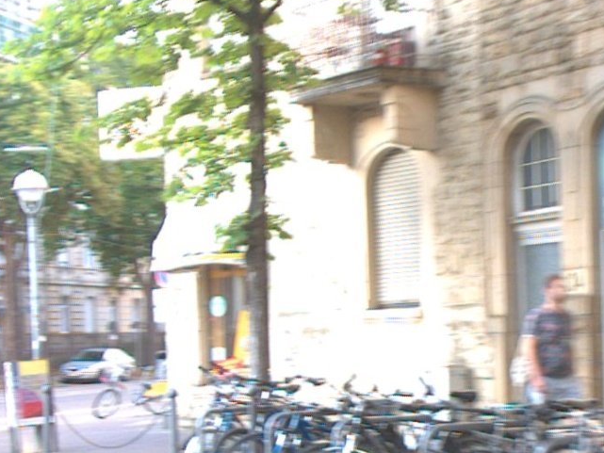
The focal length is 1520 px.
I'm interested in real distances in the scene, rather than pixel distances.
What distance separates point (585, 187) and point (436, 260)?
294cm

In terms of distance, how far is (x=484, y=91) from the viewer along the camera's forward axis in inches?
726

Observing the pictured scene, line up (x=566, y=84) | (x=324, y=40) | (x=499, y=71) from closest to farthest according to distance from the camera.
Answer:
(x=566, y=84)
(x=499, y=71)
(x=324, y=40)

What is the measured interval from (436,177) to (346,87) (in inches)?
61.8

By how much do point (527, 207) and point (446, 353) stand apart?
6.78 ft

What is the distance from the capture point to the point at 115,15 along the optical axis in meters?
15.4

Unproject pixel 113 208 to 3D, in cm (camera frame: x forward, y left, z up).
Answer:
(6635, 802, 71)

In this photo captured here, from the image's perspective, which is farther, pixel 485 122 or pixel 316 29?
pixel 316 29

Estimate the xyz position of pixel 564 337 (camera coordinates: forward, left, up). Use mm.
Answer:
(13993, -2446, -982)

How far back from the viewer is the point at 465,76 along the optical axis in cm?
1874

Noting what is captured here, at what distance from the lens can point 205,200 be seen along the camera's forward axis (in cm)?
1892

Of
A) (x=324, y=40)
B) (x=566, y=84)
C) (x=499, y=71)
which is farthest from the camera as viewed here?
(x=324, y=40)

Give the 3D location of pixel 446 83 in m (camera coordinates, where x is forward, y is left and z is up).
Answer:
(19.07, -1.80, 1.71)

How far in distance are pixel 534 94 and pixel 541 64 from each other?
13.5 inches

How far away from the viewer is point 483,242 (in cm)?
1842

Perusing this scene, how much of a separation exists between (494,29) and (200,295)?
721 cm

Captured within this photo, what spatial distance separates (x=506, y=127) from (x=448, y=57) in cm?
151

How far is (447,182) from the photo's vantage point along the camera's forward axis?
1904cm

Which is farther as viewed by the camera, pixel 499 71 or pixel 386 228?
pixel 386 228

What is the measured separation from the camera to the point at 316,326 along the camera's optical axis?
21263 millimetres

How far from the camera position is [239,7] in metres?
17.5

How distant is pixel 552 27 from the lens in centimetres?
1736

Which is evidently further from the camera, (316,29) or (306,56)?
(316,29)
